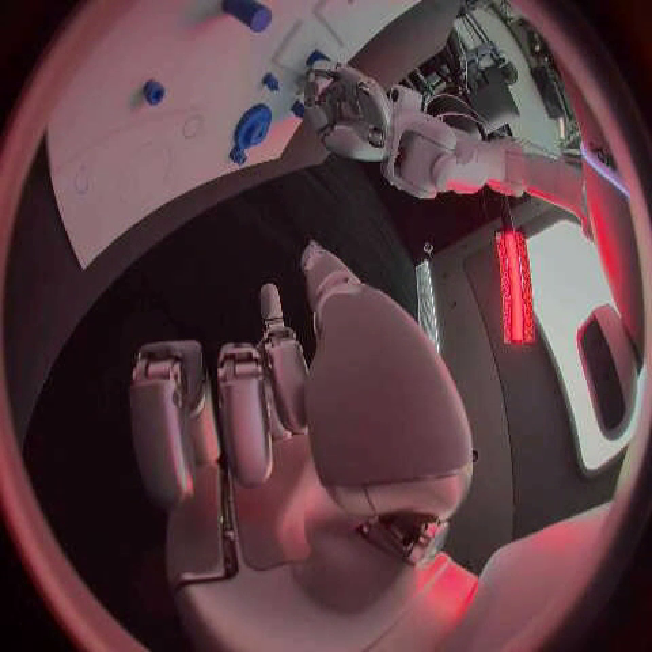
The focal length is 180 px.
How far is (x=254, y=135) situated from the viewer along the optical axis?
187 millimetres

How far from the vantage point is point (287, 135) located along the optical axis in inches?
11.16

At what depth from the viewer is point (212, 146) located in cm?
16.3

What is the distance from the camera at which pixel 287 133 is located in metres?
0.279
